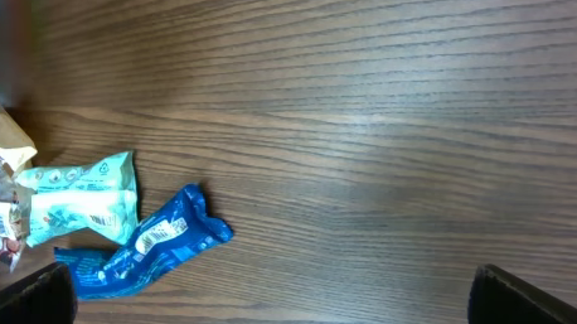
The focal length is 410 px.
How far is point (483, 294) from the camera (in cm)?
8.9
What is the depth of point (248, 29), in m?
0.342
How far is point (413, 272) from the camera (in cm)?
30.9
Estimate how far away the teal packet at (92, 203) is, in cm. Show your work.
Physical span: about 10.1 cm
Edge pixels: (30, 214), (136, 196)
Span in pixels = sqrt((136 - 30)^2 + (214 - 196)^2) = 108 px
Depth = focal length * physical span / span in pixels = 410 * 10.1 / 108 = 38.3 cm
